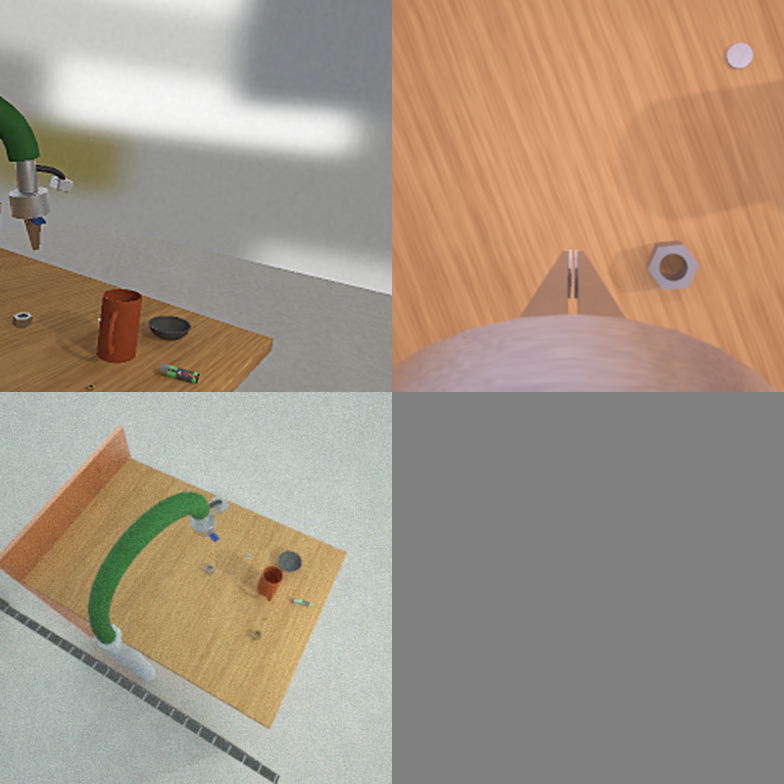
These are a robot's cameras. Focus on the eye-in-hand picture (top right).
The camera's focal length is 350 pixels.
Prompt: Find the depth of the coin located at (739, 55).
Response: About 25.9cm.

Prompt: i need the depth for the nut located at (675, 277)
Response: 26.5cm, roughly.

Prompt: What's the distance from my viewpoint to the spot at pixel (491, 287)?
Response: Depth: 28.6cm.

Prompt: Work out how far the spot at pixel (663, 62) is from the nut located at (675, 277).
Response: roughly 16.2cm

